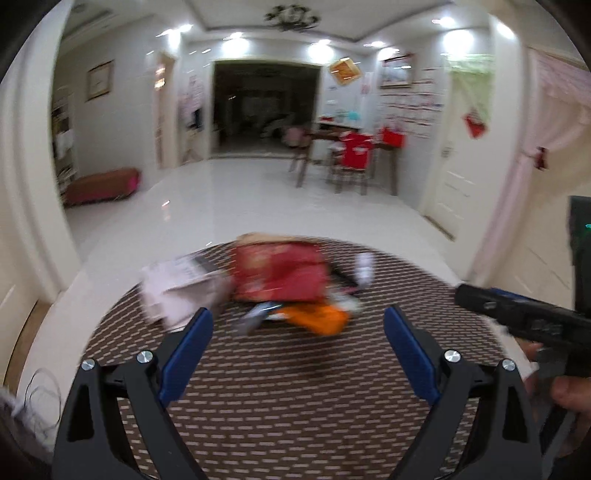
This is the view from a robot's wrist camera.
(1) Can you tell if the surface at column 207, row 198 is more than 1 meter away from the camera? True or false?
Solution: true
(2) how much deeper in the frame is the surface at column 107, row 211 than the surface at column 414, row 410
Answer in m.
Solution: Seen from the camera, the surface at column 107, row 211 lies further off than the surface at column 414, row 410 by about 1.7 meters.
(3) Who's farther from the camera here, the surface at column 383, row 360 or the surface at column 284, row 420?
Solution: Comparing the surface at column 383, row 360 with the surface at column 284, row 420, the object at greater depth is the surface at column 383, row 360.
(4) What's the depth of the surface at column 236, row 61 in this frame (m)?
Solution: Looking through the camera, the surface at column 236, row 61 is about 3.1 meters away.
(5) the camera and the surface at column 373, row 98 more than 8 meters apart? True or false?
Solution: false
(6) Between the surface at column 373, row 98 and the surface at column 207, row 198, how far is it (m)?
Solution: The straight-line distance between the surface at column 207, row 198 and the surface at column 373, row 98 is 3.2 meters.
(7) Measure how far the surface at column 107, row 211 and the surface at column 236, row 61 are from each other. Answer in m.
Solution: The surface at column 236, row 61 lies at a distance from the surface at column 107, row 211 of about 3.4 meters.
